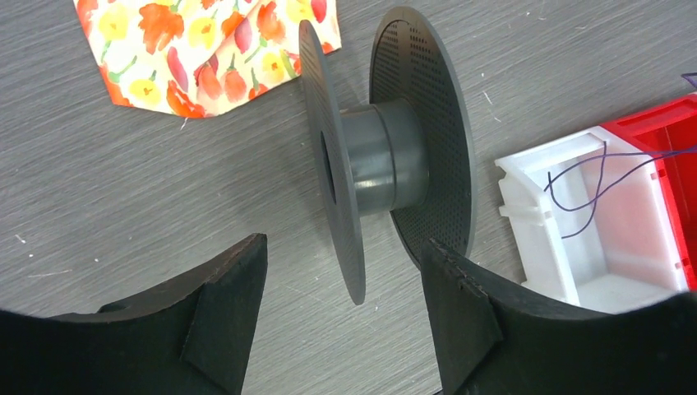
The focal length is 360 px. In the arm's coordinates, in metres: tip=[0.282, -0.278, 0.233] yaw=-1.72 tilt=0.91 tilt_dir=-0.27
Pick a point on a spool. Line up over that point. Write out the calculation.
Spool: at (393, 143)
Spot straight below the gripper: (313, 222)
Gap right in the picture: about 0.043 m
Gap up in the picture: about 0.056 m
Picture right, in the arm's axes = (cos(yaw), sin(yaw)) = (cos(-1.72), sin(-1.72)) = (-0.149, -0.989)
Picture up, in the arm's axes = (-sin(yaw), cos(yaw)) = (0.989, -0.149)
Move = gap right * picture right + gap up * picture up = 0.043 * (-0.149, -0.989) + 0.056 * (0.989, -0.149) = (0.049, -0.051) m
Target = tip + move = (0.282, -0.278) + (0.049, -0.051) = (0.331, -0.329) m
Distance to move = sqrt(0.049^2 + (-0.051)^2) = 0.071 m
Lined up already (within 0.02 m)? 0.071 >= 0.02, so no
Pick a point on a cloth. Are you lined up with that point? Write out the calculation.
Cloth: at (192, 55)
Spot straight below the gripper: (313, 222)
Gap right in the picture: about -0.106 m
Gap up in the picture: about 0.144 m
Picture right, in the arm's axes = (cos(yaw), sin(yaw)) = (cos(-1.72), sin(-1.72)) = (-0.149, -0.989)
Picture up, in the arm's axes = (-sin(yaw), cos(yaw)) = (0.989, -0.149)
Move = gap right * picture right + gap up * picture up = -0.106 * (-0.149, -0.989) + 0.144 * (0.989, -0.149) = (0.158, 0.083) m
Target = tip + move = (0.282, -0.278) + (0.158, 0.083) = (0.440, -0.195) m
Distance to move = sqrt(0.158^2 + 0.083^2) = 0.178 m
Lined up (within 0.02 m)? 0.178 >= 0.02, so no
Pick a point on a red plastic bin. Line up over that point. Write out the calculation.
Red plastic bin: at (647, 129)
Spot straight below the gripper: (313, 222)
Gap right in the picture: about 0.339 m
Gap up in the picture: about 0.095 m
Picture right, in the arm's axes = (cos(yaw), sin(yaw)) = (cos(-1.72), sin(-1.72)) = (-0.149, -0.989)
Picture up, in the arm's axes = (-sin(yaw), cos(yaw)) = (0.989, -0.149)
Move = gap right * picture right + gap up * picture up = 0.339 * (-0.149, -0.989) + 0.095 * (0.989, -0.149) = (0.043, -0.349) m
Target = tip + move = (0.282, -0.278) + (0.043, -0.349) = (0.325, -0.627) m
Distance to move = sqrt(0.043^2 + (-0.349)^2) = 0.352 m
Lined up already (within 0.02 m)? 0.352 >= 0.02, so no
